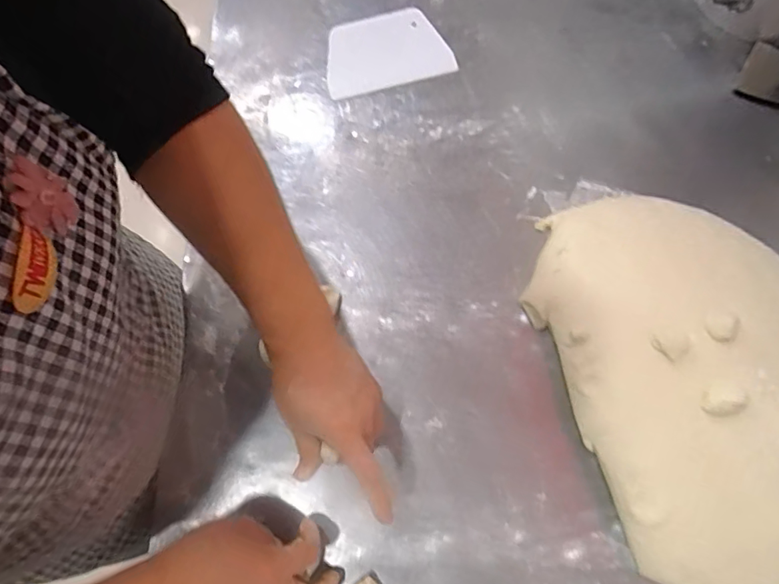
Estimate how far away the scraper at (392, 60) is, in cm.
58.2
